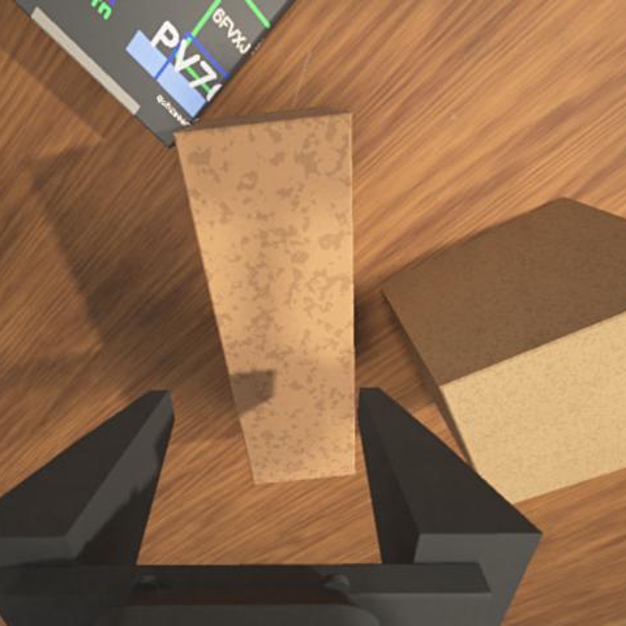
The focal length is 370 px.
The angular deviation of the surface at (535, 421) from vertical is 90 degrees.
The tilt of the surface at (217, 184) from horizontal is 0 degrees.
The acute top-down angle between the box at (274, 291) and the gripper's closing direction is 85 degrees.
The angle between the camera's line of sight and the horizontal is 59 degrees.
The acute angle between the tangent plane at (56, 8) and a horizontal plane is 0 degrees.
